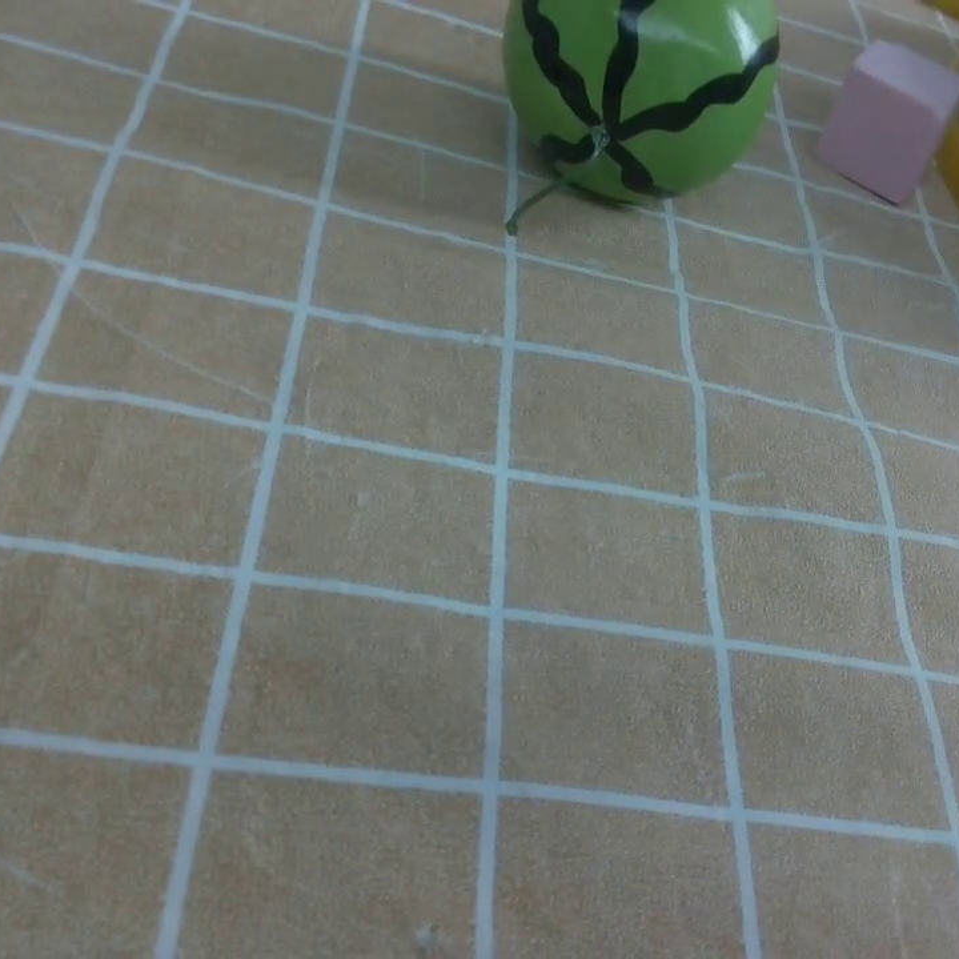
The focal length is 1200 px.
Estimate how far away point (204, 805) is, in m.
0.194
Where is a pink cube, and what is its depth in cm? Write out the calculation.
Position in the image: (897, 97)
Opposite edges: (856, 183), (920, 56)
Apparent span = √((920 − 856)² + (183 − 56)²) = 142 px
Physical span ≈ 4.6 cm
Distance from the camera = focal length × physical span / apparent span = 1200 × 4.6 / 142 = 38.9 cm
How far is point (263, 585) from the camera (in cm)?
22.5
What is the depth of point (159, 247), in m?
0.274
